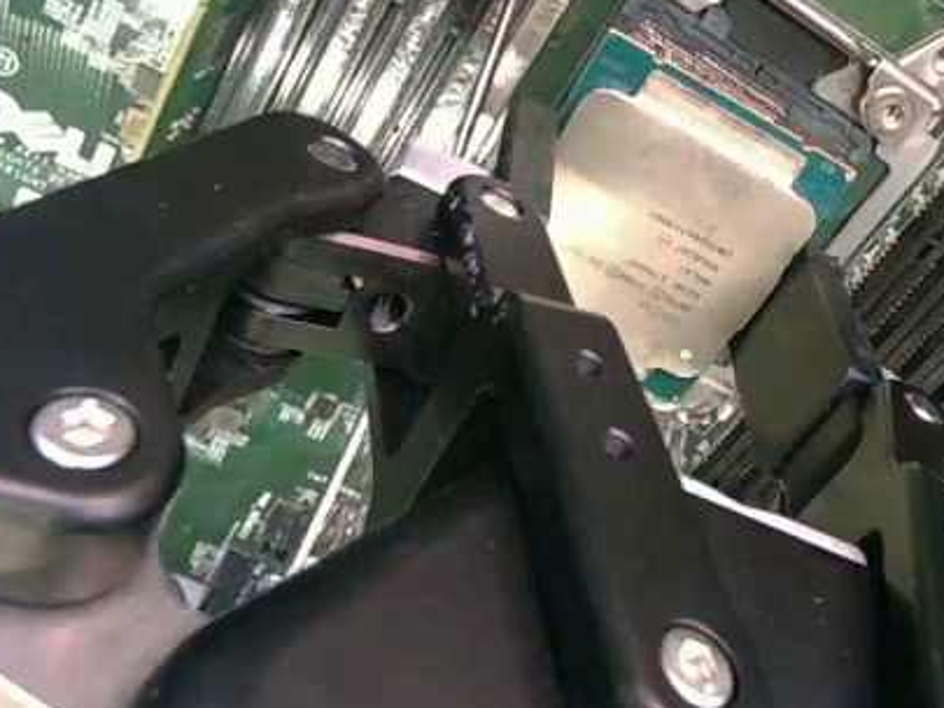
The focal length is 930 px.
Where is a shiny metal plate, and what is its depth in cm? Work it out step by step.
Position in the image: (681, 222)
Opposite edges: (561, 150), (766, 296)
Span in the image = sqrt((766 - 561)^2 + (296 - 150)^2) = 252 px
True span: about 4.1 cm
Depth = focal length * true span / span in the image = 930 * 4.1 / 252 = 15.1 cm
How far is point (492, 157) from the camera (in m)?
0.168
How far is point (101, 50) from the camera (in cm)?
15.9
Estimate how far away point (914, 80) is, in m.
0.160
